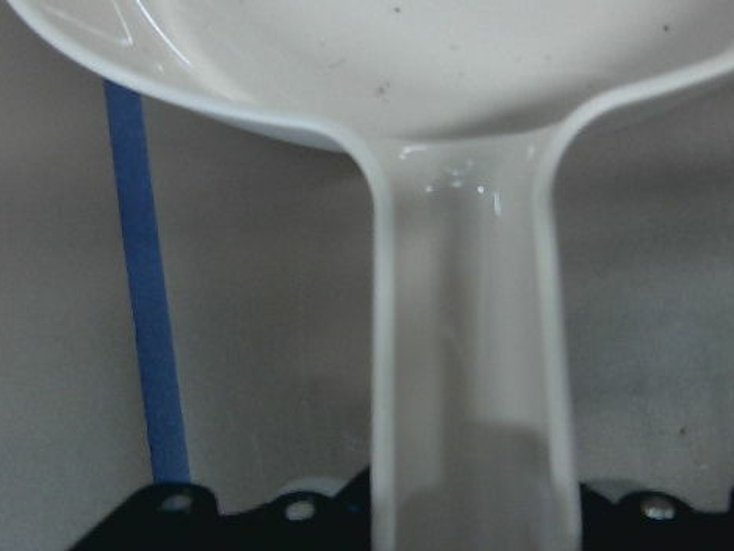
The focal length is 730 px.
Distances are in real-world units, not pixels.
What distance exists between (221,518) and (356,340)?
0.093 meters

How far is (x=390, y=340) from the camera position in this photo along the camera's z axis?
0.130 meters

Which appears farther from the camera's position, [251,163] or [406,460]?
[251,163]

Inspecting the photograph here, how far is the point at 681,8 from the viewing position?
0.184 m

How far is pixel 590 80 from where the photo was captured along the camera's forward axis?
0.615 feet

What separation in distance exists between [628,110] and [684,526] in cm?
7.9

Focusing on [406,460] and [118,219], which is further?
[118,219]

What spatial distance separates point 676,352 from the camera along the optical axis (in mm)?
193

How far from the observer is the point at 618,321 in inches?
7.66

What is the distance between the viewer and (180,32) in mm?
195

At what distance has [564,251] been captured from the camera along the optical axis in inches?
7.77

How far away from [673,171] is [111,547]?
0.167 meters

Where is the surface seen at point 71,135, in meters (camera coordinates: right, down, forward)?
(-0.082, -0.039, 0.206)

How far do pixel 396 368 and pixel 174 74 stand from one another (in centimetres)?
10.3

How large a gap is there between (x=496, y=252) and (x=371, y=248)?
63 mm

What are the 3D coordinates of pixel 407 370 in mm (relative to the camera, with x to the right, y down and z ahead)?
(7, 17, 133)

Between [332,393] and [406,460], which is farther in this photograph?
[332,393]

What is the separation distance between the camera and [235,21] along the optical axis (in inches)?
7.77

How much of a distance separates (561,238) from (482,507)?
9.3cm

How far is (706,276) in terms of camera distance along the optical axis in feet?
0.639

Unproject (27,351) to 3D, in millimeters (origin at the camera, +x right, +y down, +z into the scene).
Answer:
(-91, 20, 201)
